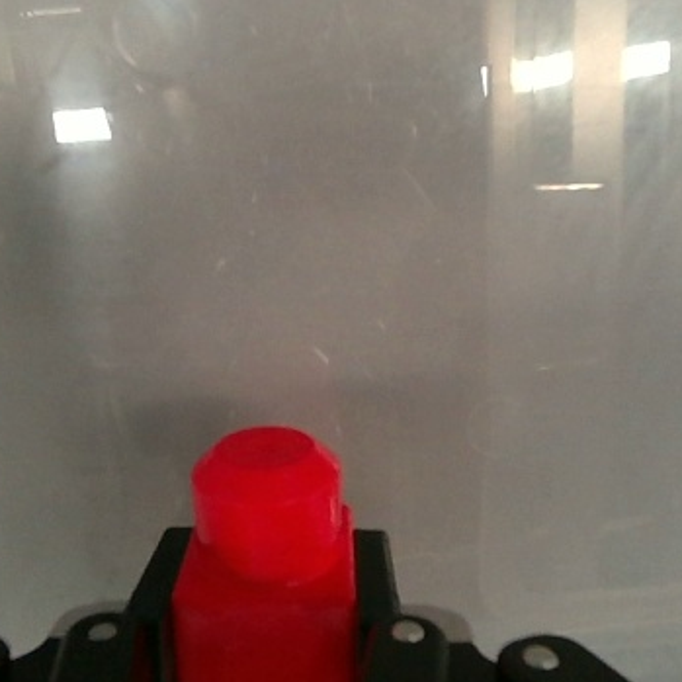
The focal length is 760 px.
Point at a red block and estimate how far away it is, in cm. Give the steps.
Pixel: (264, 587)
Edges: (174, 600), (354, 600)
Size in pixels = 354 - 174 = 180 px
Real size ~ 3.0 cm
Distance = focal length * real size / size in pixels = 760 * 3.0 / 180 = 12.7 cm
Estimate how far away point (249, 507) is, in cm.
12.4
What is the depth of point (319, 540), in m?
0.128
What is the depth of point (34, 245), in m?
0.158
